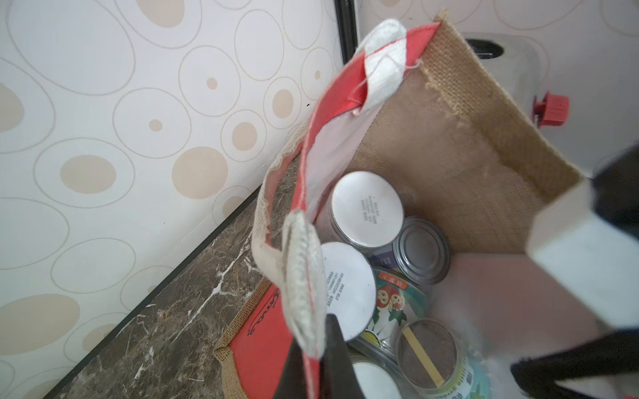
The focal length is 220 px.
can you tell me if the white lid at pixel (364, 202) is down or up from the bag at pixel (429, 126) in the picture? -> down
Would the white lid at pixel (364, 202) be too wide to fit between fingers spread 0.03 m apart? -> Yes
